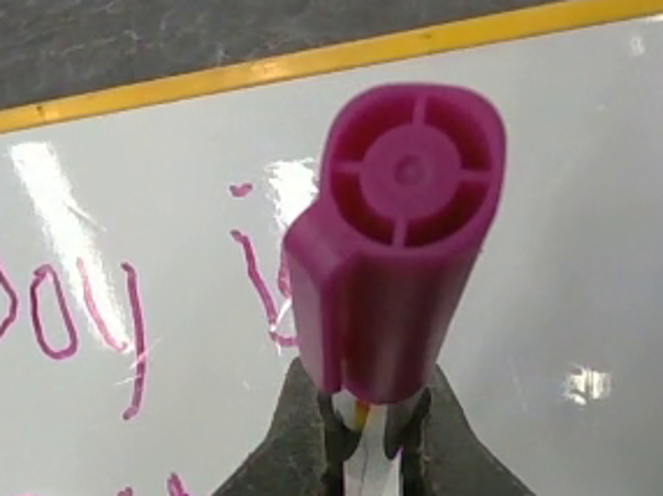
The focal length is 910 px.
What depth would a depth sensor at the camera report for pixel <79, 100>? (in inches) Digits only.

9.0

Depth of pixel <249, 75> from the viewer? (in inches) Digits only.

8.3

I need to know if pixel <198, 467> is closer than 5in to the camera. True or false?

False

Between pixel <68, 311> and pixel <659, 242>, what's closest to the camera?

pixel <659, 242>

is pixel <256, 494> closer than 3in to the camera
True or false?

False

Please report the distance between the lens and pixel <242, 45>. (in inches) Digits only.

16.9

